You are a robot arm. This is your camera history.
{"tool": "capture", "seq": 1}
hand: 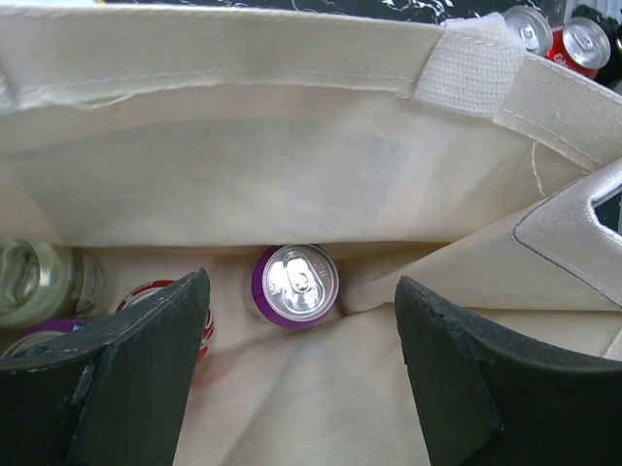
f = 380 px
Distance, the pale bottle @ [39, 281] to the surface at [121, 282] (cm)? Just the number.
10.0
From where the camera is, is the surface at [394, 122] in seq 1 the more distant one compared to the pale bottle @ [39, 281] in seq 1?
no
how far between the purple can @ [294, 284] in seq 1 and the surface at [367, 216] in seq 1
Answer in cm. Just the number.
7.4
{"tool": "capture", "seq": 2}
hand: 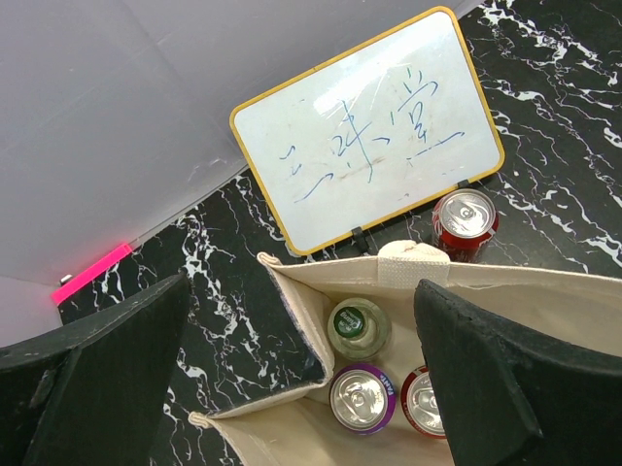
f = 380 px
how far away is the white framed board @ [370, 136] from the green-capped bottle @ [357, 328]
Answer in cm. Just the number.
25.6
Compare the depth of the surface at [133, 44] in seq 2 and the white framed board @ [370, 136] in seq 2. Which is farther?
white framed board @ [370, 136] in seq 2
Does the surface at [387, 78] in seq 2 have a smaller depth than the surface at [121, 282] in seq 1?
no
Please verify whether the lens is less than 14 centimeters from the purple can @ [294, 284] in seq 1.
no
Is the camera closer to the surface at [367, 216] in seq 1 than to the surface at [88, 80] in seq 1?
no
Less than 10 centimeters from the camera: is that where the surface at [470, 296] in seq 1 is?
no
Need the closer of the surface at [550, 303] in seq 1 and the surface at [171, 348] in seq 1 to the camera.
surface at [171, 348] in seq 1
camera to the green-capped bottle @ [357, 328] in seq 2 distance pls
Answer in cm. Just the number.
32.8
